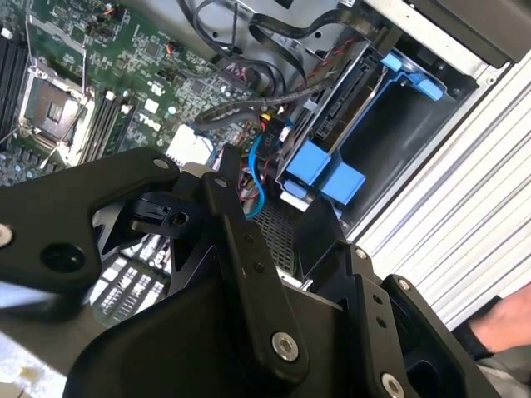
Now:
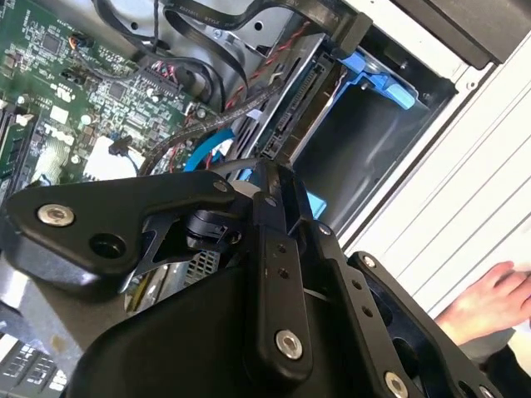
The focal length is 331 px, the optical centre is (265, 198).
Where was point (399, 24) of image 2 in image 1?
[429, 33]
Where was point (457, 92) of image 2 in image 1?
[478, 86]
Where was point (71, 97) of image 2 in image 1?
[162, 91]
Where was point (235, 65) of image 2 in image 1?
[296, 64]
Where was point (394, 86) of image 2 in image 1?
[425, 81]
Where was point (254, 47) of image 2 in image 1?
[313, 52]
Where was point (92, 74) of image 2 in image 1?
[180, 73]
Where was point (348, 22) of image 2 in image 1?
[384, 33]
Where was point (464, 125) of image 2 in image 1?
[507, 124]
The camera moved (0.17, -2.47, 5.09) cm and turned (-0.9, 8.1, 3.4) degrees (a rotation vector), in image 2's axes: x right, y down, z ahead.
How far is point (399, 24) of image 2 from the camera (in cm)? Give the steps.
In image 1: (429, 33)
Lens distortion: small
With the camera's turn undone = (429, 33) rotated by (0.9, -8.1, -3.4) degrees = (366, 28)
Disparity in x = 366 - 399 = -33 px
Pixels from centre = 366 - 265 = 101 px
Depth = (focal length * move right - pixels from centre * move ahead) / disparity = (331 * 0.17 - 101 * 5.09) / (-33) = (56.27 - 514.09) / (-33) = -457.82 / (-33) = 13.9 cm
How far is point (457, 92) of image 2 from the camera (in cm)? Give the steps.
In image 1: (478, 86)
Lens distortion: small
With the camera's turn undone = (478, 86) rotated by (0.9, -8.1, -3.4) degrees = (411, 78)
Disparity in x = 411 - 457 = -46 px
Pixels from centre = 411 - 265 = 146 px
Depth = (focal length * move right - pixels from centre * move ahead) / disparity = (331 * 0.17 - 146 * 5.09) / (-46) = (56.27 - 743.14) / (-46) = -686.87 / (-46) = 14.9 cm
